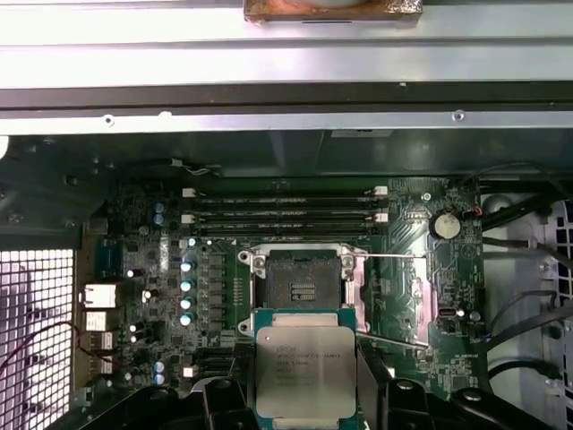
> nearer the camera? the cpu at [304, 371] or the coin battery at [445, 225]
cpu
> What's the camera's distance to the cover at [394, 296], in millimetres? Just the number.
279
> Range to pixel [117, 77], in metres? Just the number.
0.140
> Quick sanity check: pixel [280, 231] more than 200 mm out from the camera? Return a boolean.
True
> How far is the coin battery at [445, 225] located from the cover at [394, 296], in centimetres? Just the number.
6.9
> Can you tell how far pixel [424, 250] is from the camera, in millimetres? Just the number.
281
